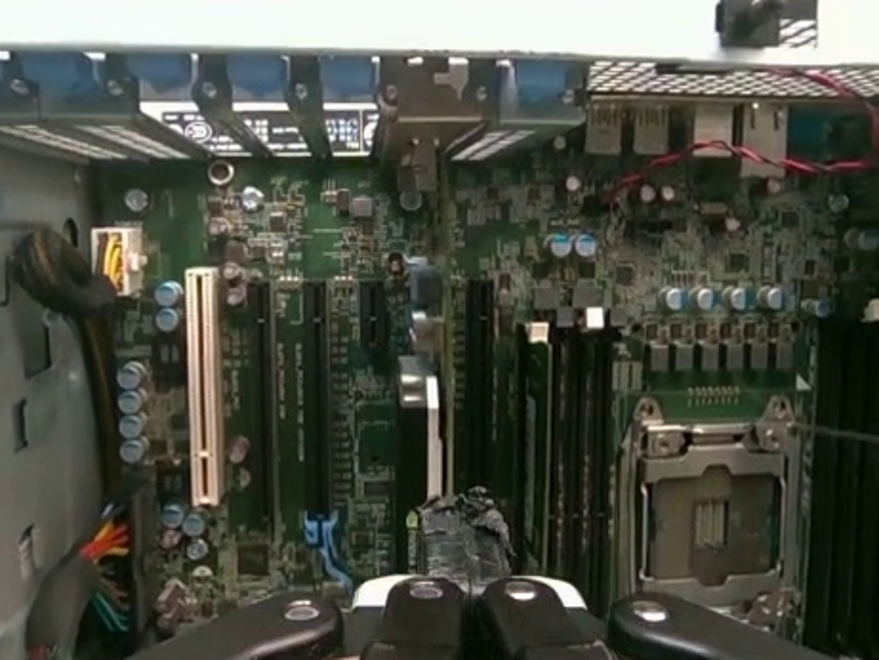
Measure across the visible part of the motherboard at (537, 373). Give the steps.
Real span: about 27.2 cm
Opposite edges: (116, 372), (816, 374)
Apparent span = sqrt((816 - 116)^2 + (374 - 372)^2) = 700 px
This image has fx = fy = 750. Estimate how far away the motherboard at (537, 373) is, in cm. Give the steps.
Distance = focal length * real span / apparent span = 750 * 27.2 / 700 = 29.1 cm
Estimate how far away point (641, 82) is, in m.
0.237
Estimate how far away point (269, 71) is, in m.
0.158
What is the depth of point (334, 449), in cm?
28.8
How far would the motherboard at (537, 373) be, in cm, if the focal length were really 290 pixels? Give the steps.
Distance = focal length * real span / apparent span = 290 * 27.2 / 700 = 11.3 cm
